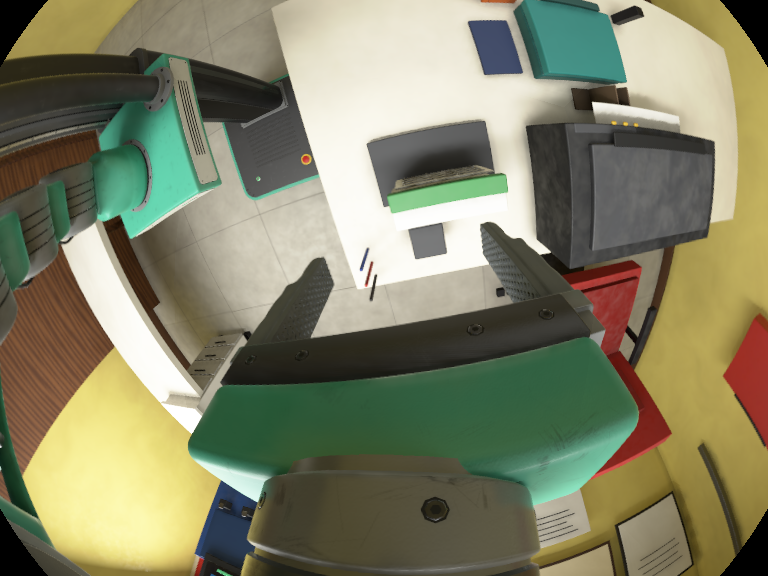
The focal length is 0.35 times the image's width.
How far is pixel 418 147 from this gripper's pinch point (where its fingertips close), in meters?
0.464

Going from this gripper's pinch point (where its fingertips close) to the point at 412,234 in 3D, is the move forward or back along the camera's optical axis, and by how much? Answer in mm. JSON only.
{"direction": "forward", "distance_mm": 380}

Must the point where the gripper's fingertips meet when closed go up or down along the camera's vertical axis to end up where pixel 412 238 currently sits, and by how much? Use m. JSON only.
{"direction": "up", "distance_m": 0.084}

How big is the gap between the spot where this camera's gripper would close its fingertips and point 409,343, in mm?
121

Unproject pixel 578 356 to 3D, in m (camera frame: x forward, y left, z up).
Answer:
(0.047, -0.043, -0.015)

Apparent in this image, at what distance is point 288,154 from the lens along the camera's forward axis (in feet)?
3.340

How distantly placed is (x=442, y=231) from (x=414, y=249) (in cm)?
7.4

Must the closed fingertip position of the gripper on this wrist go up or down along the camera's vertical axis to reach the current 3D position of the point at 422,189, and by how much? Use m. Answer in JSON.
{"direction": "up", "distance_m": 0.148}

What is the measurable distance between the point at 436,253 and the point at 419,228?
7.0 cm

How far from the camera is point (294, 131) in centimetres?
96.5

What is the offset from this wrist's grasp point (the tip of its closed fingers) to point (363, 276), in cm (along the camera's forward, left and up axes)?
(55.3, 7.0, 0.9)

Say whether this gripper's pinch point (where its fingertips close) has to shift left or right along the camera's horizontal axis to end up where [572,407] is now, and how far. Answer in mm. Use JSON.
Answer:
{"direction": "right", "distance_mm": 22}

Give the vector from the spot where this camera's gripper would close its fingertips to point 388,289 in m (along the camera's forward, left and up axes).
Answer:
(1.439, -0.014, -0.032)

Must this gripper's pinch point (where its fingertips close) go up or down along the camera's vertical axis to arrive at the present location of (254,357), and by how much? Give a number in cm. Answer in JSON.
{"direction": "down", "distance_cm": 4.6}

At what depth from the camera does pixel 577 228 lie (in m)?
0.426

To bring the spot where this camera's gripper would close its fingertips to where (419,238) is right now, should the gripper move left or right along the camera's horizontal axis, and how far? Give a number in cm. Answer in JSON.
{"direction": "right", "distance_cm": 6.3}

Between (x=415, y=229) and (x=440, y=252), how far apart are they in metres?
0.077

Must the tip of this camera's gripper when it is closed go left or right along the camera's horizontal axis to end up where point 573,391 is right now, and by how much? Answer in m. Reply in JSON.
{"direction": "right", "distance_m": 0.024}

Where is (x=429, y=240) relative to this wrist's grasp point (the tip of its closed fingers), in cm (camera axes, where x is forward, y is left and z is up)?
(38.4, -8.5, 8.0)

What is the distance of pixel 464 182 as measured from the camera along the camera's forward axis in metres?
0.425
